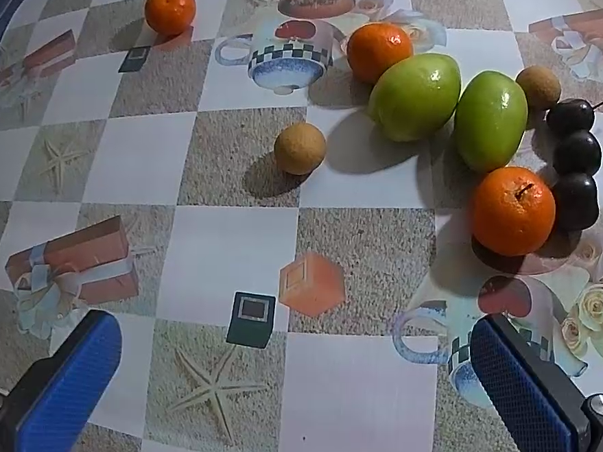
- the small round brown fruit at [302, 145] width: 0.026 m
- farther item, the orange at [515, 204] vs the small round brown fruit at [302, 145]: The small round brown fruit
